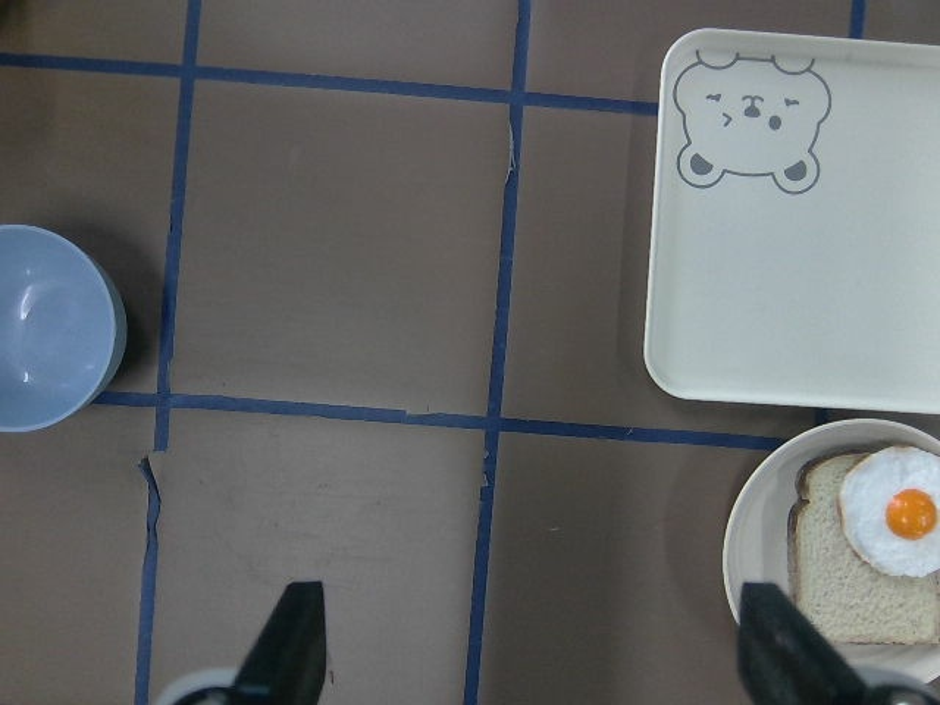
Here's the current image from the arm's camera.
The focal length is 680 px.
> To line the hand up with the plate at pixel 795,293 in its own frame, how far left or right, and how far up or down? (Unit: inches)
8.7 inches to the right and 2.6 inches up
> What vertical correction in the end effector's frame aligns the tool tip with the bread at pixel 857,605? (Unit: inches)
6.1 inches down
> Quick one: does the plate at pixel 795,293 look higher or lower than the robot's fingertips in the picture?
higher
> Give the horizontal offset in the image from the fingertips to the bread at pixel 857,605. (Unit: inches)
10.2 inches to the right
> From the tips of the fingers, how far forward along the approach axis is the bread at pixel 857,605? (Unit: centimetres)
about 30.7 centimetres
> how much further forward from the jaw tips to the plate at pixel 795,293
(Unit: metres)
about 0.344 metres
